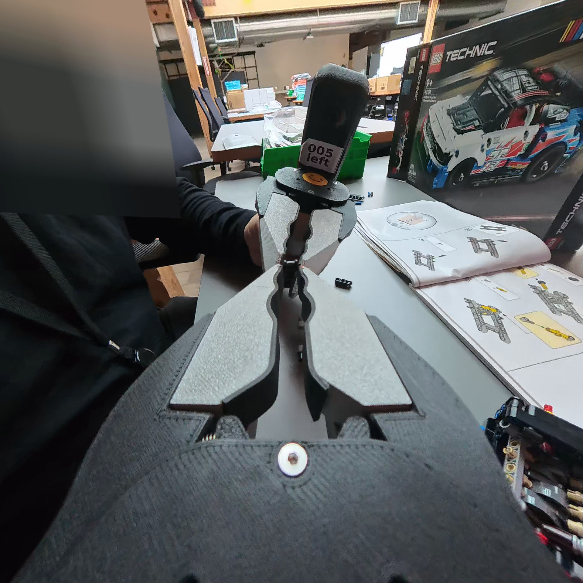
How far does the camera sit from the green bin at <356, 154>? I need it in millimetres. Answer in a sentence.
It's 654 mm away.
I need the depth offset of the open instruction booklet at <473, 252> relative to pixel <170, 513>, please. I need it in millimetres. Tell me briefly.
About 295 mm.
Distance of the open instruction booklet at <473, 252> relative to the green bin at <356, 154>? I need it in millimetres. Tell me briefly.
About 451 mm, straight-line.
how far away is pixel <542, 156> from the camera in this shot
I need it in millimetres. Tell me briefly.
About 316 mm.
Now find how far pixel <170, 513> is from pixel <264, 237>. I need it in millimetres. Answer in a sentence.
The distance is about 155 mm.
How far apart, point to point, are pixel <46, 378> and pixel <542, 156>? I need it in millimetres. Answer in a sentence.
That's roughly 590 mm.
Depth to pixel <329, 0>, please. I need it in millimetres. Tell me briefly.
Depth: 4981 mm.
